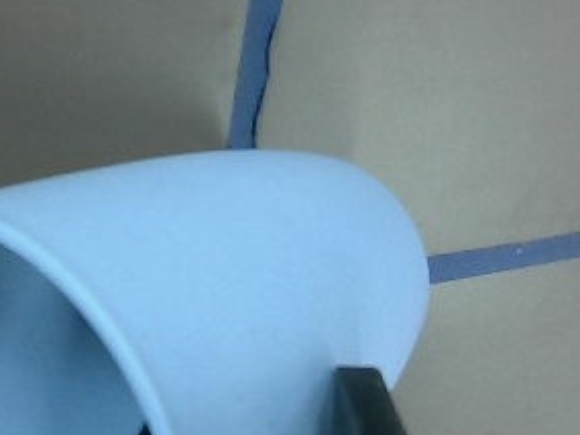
Camera-to-surface at [558, 198] range?
(A) 16cm
(B) 4cm
(C) 8cm
(D) 33cm
D

what depth is the surface at [519, 301] at
(A) 63cm
(B) 34cm
B

How far is the surface at [51, 208] from where the picture was taken?
(A) 14cm
(B) 28cm
A

So how far away from us is the surface at [450, 224] in this picture?
(A) 77cm
(B) 48cm
(C) 125cm
(D) 29cm
D

Please determine whether the surface at [418, 181] is closer to the camera than the surface at [200, 139].
(A) No
(B) Yes
A

